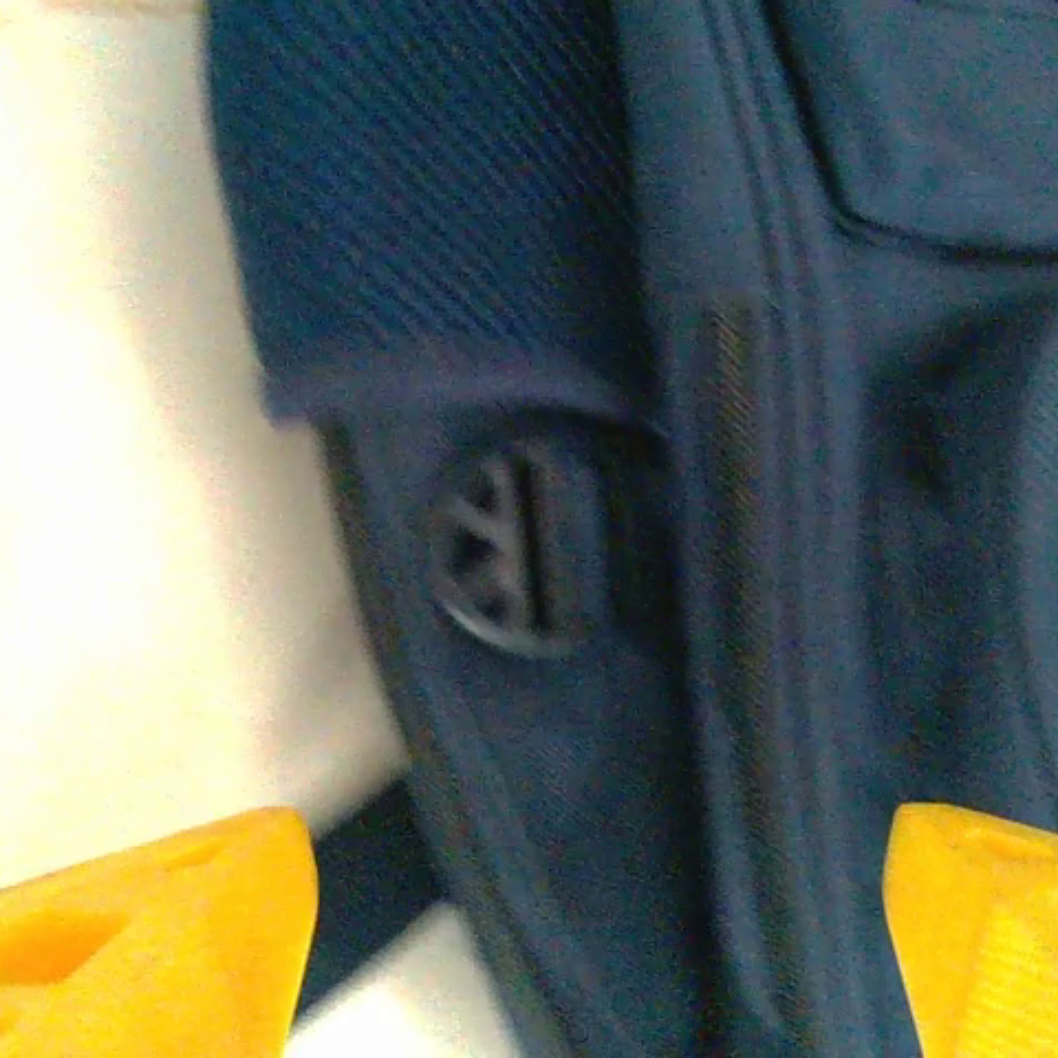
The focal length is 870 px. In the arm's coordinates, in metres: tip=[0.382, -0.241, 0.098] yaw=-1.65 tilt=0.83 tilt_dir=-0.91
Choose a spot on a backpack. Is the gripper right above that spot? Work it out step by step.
Backpack: pixel (768, 364)
Where the gripper would land: (451, 786)
Error right in the picture: about 0.027 m
Error up in the picture: about 0.056 m
Picture right, in the arm's axes = (cos(yaw), sin(yaw)) = (cos(-1.65), sin(-1.65)) = (-0.079, -0.997)
Picture up, in the arm's axes = (-sin(yaw), cos(yaw)) = (0.997, -0.079)
Move = error right * picture right + error up * picture up = 0.027 * (-0.079, -0.997) + 0.056 * (0.997, -0.079) = (0.054, -0.031) m
Target = tip + move = (0.382, -0.241) + (0.054, -0.031) = (0.436, -0.272) m
Length of the move = sqrt(0.054^2 + (-0.031)^2) = 0.062 m
Lined up (within 0.02 m)? 0.062 >= 0.02, so no
